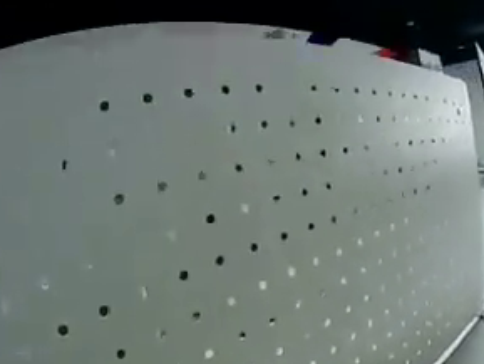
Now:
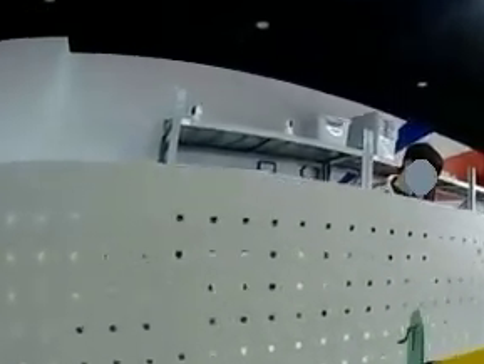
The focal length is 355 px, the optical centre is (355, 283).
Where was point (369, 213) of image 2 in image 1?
[371, 77]
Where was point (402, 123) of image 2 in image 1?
[308, 34]
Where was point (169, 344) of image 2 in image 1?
[206, 248]
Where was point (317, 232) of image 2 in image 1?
[331, 97]
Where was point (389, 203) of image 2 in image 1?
[385, 68]
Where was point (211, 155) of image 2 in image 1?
hidden
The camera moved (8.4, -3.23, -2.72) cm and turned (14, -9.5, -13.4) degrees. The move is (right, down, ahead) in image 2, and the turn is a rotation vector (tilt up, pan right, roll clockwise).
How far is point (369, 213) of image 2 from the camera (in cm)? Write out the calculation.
Match in image 1: (371, 77)
Lens distortion: too large to triangulate
Depth by eye ~ 33.4 cm
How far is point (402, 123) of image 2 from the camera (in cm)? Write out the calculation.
Match in image 1: (308, 34)
Lens distortion: too large to triangulate
Depth by eye ~ 383.6 cm
